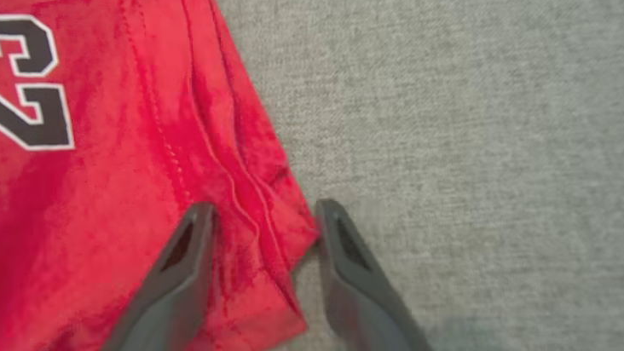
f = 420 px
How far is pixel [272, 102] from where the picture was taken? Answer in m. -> 0.117 metres
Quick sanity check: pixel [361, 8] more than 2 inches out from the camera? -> Yes
